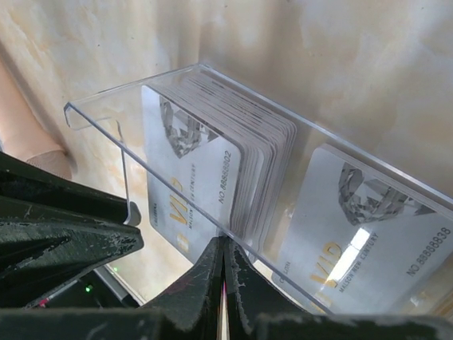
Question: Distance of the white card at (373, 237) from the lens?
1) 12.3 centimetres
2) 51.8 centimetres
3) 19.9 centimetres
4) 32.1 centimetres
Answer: 1

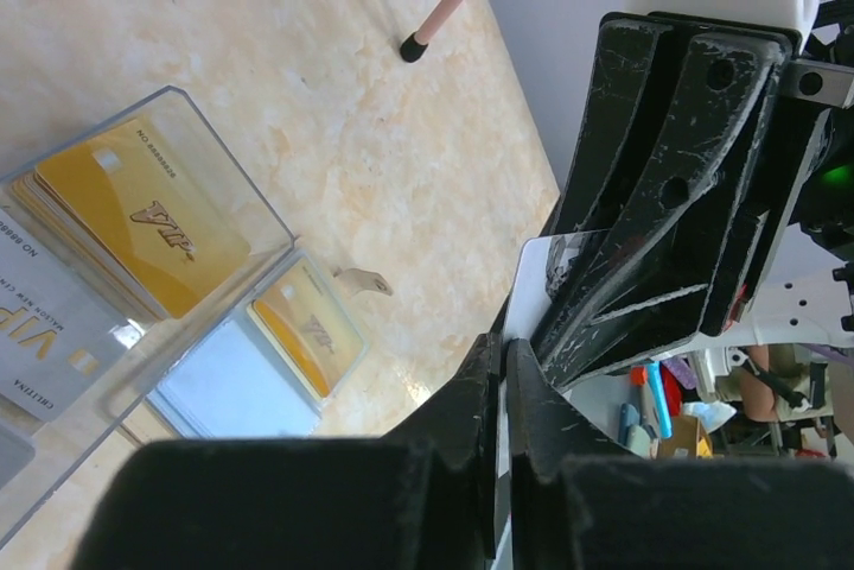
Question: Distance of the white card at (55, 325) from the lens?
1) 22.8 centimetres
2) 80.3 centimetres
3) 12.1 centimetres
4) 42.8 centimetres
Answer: 1

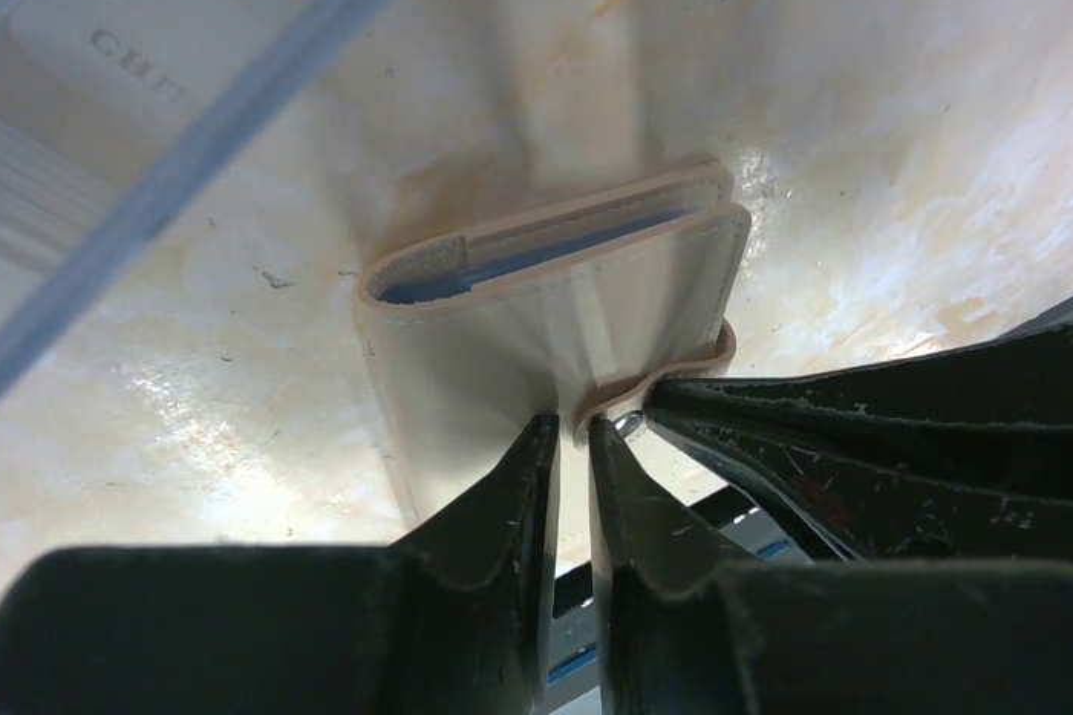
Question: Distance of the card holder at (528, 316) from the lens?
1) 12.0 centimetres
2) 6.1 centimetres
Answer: 1

